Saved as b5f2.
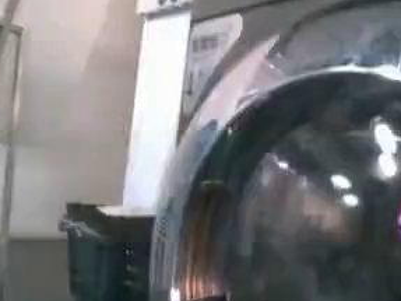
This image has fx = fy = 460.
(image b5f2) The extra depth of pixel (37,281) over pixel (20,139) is 2.3 feet.
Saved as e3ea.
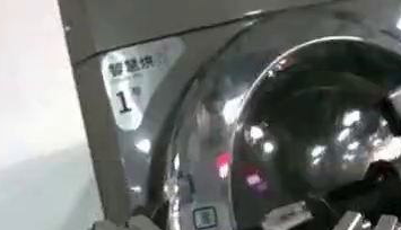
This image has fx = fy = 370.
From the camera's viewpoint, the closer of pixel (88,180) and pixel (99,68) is pixel (99,68).
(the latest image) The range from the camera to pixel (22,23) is 4.5 feet.
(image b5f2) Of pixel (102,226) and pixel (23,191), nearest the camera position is pixel (102,226).
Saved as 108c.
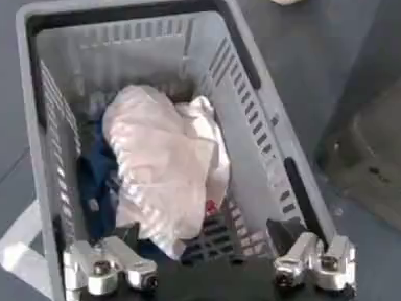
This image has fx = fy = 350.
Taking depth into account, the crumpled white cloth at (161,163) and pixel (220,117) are 0.5 feet apart.
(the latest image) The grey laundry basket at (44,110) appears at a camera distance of 1.3 feet.
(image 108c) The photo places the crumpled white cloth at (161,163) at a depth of 1.6 feet.
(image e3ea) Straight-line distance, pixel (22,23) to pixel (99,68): 3.3 feet.
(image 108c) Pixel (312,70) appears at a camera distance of 2.6 feet.
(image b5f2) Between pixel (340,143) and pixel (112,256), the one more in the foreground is pixel (340,143).
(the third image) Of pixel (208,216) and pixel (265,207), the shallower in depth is pixel (265,207).
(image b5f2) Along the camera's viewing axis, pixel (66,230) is 6.4 feet out.
